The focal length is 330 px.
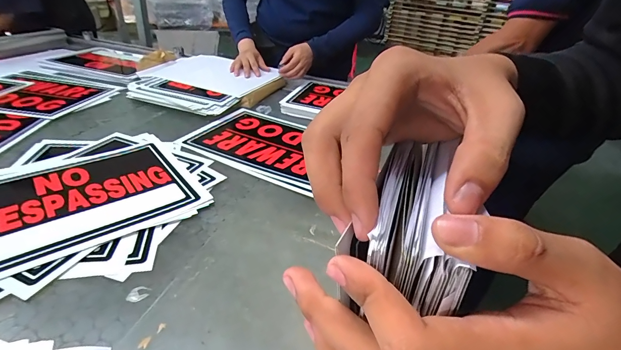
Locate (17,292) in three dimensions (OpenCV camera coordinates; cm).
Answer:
(-33.7, 13.5, 38.4)

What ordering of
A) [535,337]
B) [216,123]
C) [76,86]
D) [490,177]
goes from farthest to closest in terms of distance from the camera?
[76,86], [216,123], [490,177], [535,337]

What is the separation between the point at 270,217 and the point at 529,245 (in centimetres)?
44.7

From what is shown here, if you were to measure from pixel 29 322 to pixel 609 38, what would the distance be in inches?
25.08

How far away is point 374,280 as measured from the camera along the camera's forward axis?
131 mm

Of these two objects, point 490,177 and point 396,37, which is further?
point 396,37

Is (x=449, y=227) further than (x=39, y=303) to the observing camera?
No

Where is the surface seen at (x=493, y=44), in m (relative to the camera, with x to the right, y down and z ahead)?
(0.370, -0.263, 0.673)

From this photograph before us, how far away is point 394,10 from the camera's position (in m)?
1.917

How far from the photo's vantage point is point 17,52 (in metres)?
1.240

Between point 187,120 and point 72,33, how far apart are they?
3.308ft

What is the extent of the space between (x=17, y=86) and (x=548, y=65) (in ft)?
4.075

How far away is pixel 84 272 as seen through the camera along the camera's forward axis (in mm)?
419

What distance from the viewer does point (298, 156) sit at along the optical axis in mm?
706

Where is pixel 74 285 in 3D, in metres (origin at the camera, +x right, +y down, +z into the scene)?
(-0.286, 0.134, 0.405)

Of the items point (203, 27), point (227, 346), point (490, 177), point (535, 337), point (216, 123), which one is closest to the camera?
point (535, 337)

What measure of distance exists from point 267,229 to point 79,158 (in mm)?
406

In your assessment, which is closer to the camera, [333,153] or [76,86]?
[333,153]

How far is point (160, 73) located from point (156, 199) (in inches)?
25.57

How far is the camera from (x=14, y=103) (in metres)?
0.848

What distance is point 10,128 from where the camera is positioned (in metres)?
0.734

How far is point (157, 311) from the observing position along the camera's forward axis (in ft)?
1.247

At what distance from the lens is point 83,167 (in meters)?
0.604
